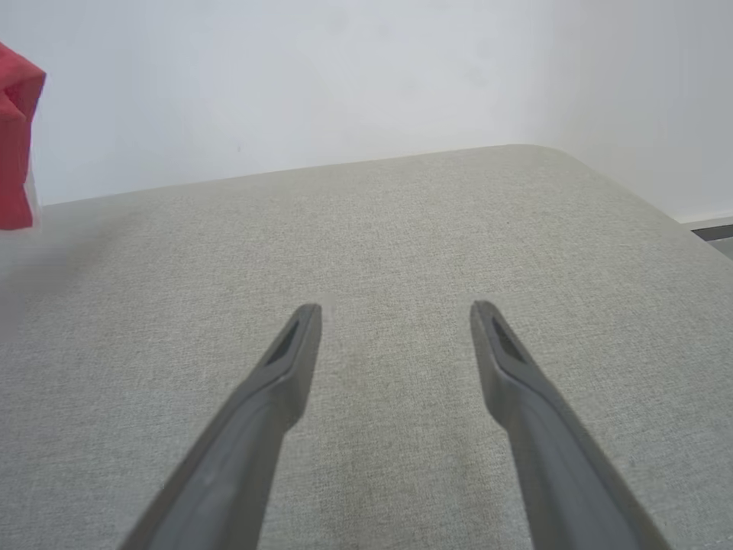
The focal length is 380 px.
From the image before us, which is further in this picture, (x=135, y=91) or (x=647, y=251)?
(x=135, y=91)

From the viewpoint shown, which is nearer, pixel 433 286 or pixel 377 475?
pixel 377 475

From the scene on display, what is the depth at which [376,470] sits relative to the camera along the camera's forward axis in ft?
0.584

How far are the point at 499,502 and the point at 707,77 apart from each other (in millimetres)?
878

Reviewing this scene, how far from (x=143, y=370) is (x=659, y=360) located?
0.311m

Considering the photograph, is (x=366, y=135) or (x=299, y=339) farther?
(x=366, y=135)

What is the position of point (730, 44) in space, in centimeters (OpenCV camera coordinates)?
(64.8, -41.7, 60.4)

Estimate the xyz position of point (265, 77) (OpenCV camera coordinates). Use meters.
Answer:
(-0.151, -0.300, 0.614)

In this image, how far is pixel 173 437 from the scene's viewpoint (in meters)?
0.205

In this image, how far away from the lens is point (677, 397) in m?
0.182

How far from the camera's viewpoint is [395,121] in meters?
0.651

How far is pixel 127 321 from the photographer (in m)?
0.272

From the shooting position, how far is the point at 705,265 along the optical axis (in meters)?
0.262

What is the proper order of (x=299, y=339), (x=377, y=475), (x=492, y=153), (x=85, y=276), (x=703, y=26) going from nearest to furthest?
1. (x=299, y=339)
2. (x=377, y=475)
3. (x=85, y=276)
4. (x=492, y=153)
5. (x=703, y=26)

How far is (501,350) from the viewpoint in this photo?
8.8cm

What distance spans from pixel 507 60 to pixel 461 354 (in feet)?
1.905

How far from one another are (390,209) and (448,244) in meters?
0.080

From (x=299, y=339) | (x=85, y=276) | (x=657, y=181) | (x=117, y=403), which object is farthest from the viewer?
(x=657, y=181)

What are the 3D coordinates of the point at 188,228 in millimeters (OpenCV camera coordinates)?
(-162, -42, 368)

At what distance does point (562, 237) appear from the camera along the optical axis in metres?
0.299

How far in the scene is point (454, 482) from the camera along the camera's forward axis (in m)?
0.168

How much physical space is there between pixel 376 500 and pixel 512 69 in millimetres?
674

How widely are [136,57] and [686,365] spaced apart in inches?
29.46
